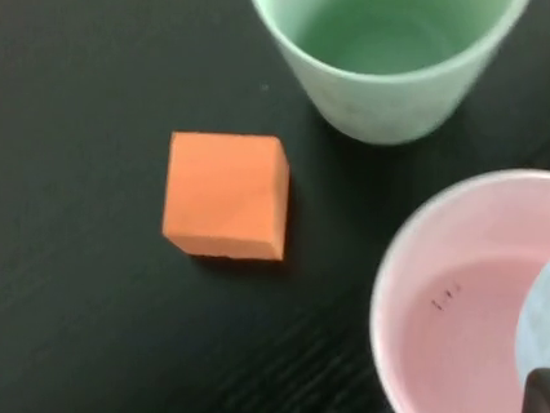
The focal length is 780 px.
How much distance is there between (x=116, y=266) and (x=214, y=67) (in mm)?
90

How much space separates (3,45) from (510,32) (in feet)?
0.683

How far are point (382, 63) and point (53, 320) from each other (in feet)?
0.520

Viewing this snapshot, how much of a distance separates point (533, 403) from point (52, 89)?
10.41 inches

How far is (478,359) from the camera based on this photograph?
26.5 cm

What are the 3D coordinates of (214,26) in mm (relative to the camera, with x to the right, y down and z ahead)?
(-25, -74, 329)

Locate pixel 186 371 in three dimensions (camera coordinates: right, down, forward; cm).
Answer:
(-3.2, 5.9, 28.3)

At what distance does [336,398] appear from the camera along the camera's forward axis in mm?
273

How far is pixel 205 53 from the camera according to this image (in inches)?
12.80

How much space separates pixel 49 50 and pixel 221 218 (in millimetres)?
132

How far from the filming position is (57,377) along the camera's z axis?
0.946 feet

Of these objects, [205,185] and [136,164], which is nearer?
[205,185]

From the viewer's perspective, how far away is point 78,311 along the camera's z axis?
29.5 cm

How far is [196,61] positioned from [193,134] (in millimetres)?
73

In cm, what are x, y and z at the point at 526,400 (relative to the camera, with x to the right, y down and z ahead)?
(3.7, 2.9, 11.4)

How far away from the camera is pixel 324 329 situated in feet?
0.923

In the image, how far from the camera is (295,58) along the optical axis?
217mm

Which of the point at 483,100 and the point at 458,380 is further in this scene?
the point at 483,100

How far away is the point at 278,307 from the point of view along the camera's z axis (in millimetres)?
286

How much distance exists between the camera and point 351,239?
291mm
